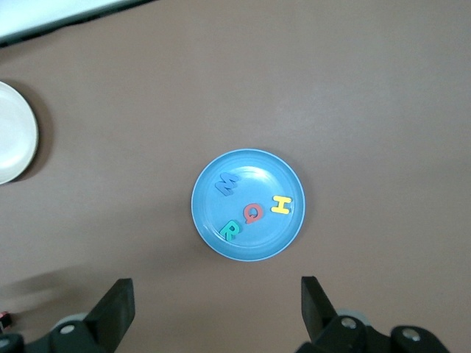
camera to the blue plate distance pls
About 0.513 m.
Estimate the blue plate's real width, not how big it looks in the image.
About 0.198 m.
